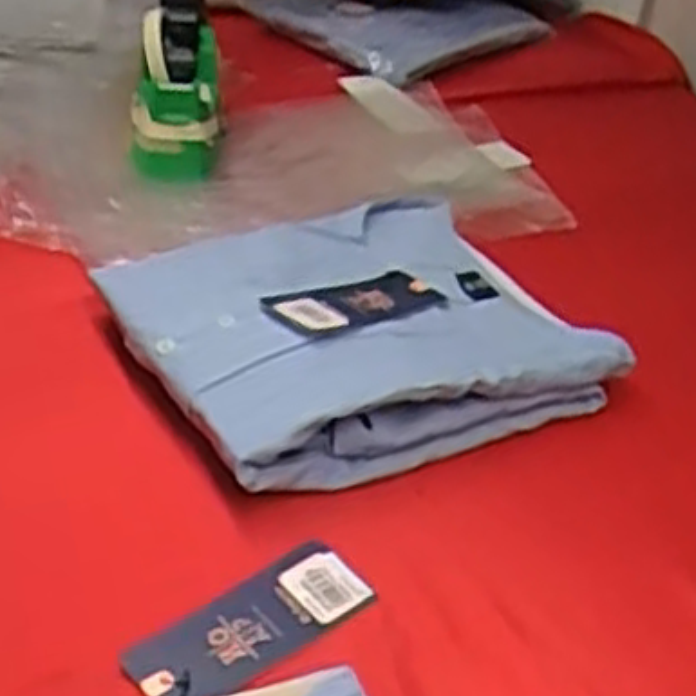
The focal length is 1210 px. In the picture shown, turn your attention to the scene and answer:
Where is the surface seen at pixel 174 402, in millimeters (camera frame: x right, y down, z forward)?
(-95, 30, 663)

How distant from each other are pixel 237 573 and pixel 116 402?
14.7 centimetres

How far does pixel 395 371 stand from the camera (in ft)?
2.205

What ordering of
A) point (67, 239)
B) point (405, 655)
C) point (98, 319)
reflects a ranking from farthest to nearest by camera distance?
point (67, 239) > point (98, 319) > point (405, 655)

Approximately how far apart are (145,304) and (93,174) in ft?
0.698

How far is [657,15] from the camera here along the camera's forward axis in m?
1.276

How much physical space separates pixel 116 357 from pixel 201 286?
0.217 ft

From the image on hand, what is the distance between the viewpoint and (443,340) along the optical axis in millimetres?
723

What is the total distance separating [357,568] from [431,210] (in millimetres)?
348

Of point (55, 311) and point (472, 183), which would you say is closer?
point (55, 311)

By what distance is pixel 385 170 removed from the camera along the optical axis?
0.999 m

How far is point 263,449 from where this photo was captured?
61.9cm

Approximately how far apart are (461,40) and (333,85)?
0.627ft

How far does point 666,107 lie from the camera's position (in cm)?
125.6

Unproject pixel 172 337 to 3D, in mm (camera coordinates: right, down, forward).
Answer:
(-100, -6, 693)

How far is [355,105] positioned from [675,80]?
387 mm

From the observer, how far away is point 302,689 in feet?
1.740

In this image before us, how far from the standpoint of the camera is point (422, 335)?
0.724m

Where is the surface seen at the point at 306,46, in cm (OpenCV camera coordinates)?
(-4.1, -29.9, 119.7)

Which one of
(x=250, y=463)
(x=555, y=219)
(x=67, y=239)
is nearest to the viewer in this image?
(x=250, y=463)

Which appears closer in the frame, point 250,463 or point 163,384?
point 250,463

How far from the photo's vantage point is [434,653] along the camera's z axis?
1.829 ft

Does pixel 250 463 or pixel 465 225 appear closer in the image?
pixel 250 463
